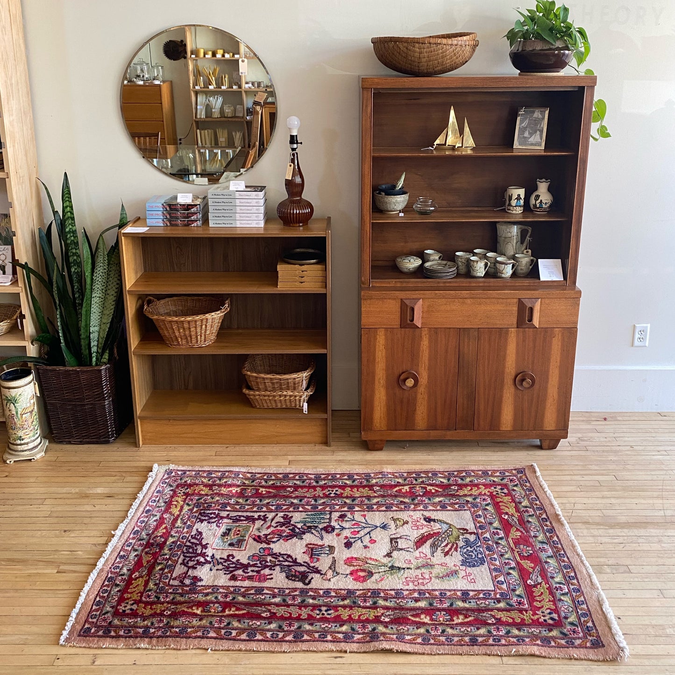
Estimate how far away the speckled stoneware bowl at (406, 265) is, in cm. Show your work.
Edge pixels: (395, 262), (422, 262)
True span: about 11.9 cm
Span in the image = 422 - 395 = 27 px
Focal length: about 730 px
Depth = focal length * true span / span in the image = 730 * 11.9 / 27 = 321.7 cm
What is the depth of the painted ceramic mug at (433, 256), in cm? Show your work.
Edge pixels: (423, 257), (442, 254)
True span: about 8.6 cm
Span in the image = sqrt((442 - 423)^2 + (257 - 254)^2) = 19 px
Depth = focal length * true span / span in the image = 730 * 8.6 / 19 = 330.4 cm
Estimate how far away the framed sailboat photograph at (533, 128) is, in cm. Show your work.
Edge pixels: (531, 107), (531, 149)
True span: about 17.8 cm
Span in the image = 149 - 107 = 42 px
Depth = focal length * true span / span in the image = 730 * 17.8 / 42 = 309.4 cm
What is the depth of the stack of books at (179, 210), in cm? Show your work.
Edge pixels: (145, 211), (208, 210)
True span: about 26.8 cm
Span in the image = sqrt((208 - 145)^2 + (211 - 210)^2) = 63 px
Depth = focal length * true span / span in the image = 730 * 26.8 / 63 = 310.5 cm
